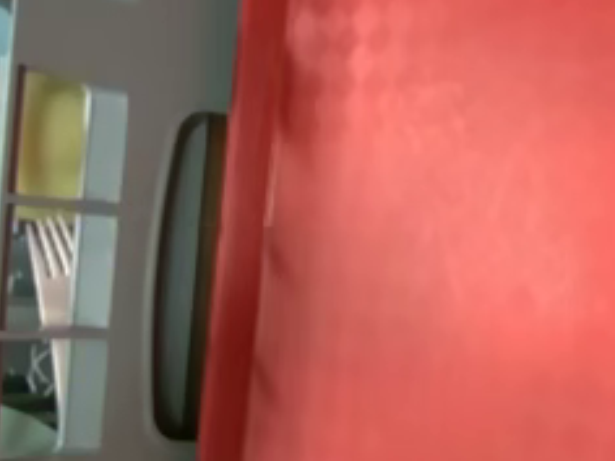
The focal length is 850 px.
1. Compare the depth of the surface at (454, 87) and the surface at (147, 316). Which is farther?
The surface at (147, 316)
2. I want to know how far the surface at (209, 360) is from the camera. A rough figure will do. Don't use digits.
Thirty-eight centimetres
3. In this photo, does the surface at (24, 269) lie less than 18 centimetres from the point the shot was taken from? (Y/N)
N
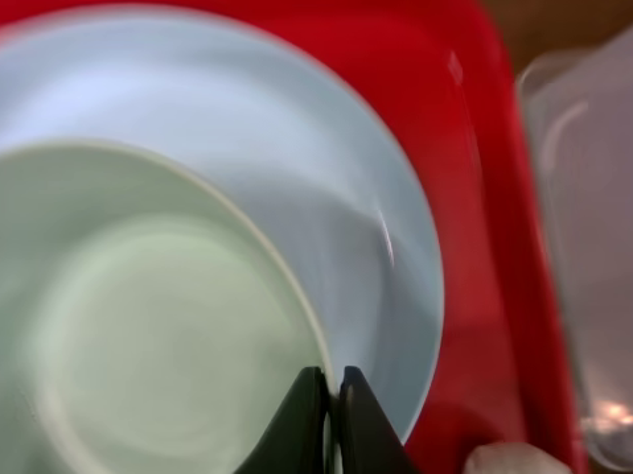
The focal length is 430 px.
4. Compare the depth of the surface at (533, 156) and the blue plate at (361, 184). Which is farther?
The surface at (533, 156)
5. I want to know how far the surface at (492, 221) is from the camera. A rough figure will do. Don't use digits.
Eighteen centimetres
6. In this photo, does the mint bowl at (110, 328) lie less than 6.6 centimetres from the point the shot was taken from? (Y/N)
N
